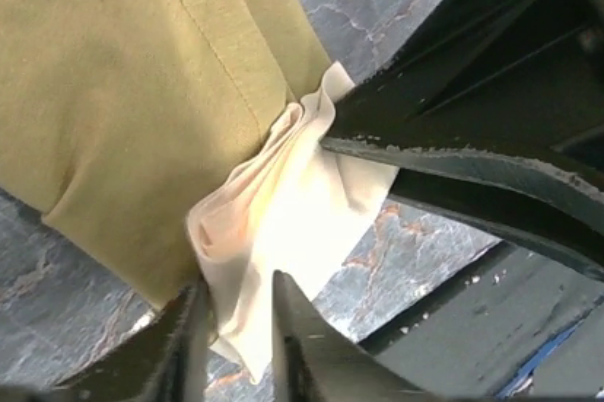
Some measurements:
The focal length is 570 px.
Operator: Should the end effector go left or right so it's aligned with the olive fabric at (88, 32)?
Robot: Left.
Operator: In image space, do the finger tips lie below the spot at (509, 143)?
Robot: Yes.
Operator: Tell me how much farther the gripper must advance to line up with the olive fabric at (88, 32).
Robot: 4.0 centimetres.
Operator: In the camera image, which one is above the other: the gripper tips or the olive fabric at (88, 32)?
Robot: The olive fabric at (88, 32).
